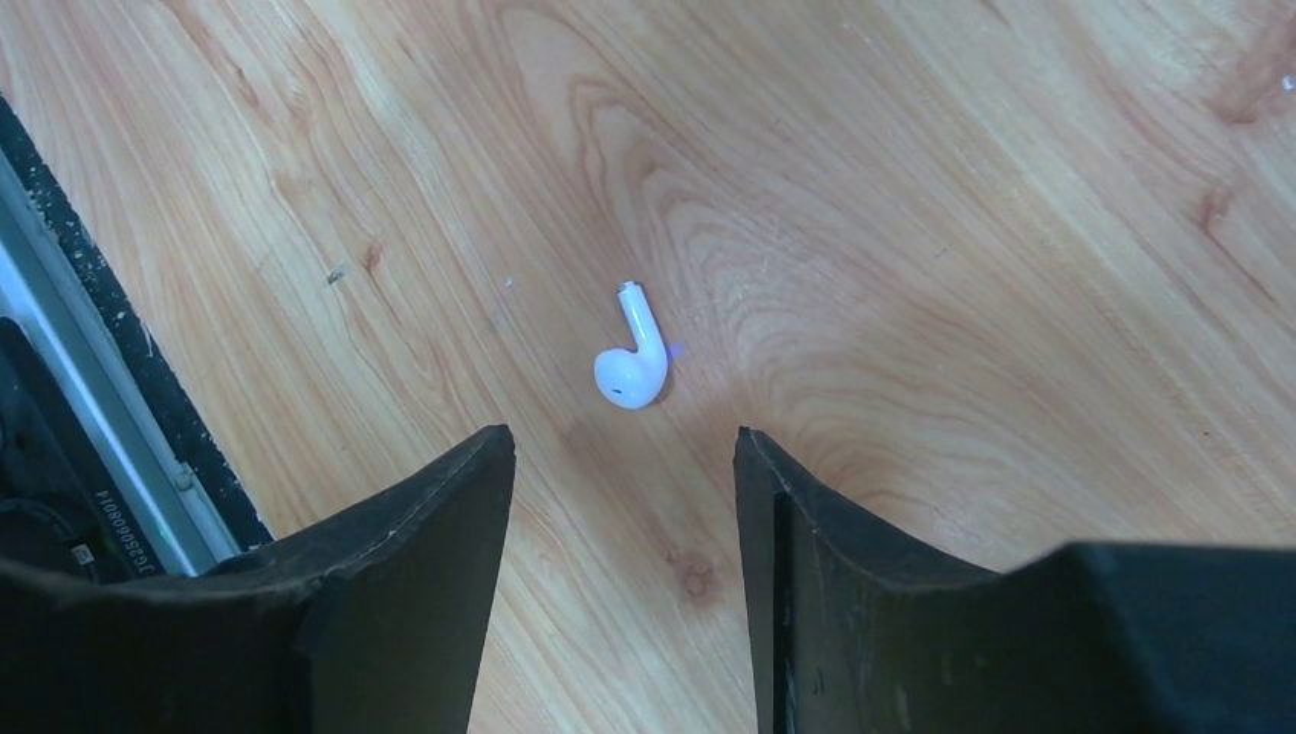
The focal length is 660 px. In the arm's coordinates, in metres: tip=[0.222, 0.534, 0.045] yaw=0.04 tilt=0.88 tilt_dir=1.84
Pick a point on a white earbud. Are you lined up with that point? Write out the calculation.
White earbud: at (627, 370)
Where the gripper would land if it went straight down: (647, 428)
Offset right in the picture ≈ -0.004 m
Offset up in the picture ≈ 0.015 m
Picture right, in the arm's axes = (cos(yaw), sin(yaw)) = (cos(0.04), sin(0.04)) = (0.999, 0.040)
Picture up, in the arm's axes = (-sin(yaw), cos(yaw)) = (-0.040, 0.999)
Move = offset right × picture right + offset up × picture up = -0.004 × (0.999, 0.040) + 0.015 × (-0.040, 0.999) = (-0.005, 0.015) m
Goal = tip + move = (0.222, 0.534) + (-0.005, 0.015) = (0.217, 0.549) m
Distance to move = √((-0.005)² + 0.015²) = 0.016 m
Lined up (within 0.02 m)? 0.016 < 0.02, so yes
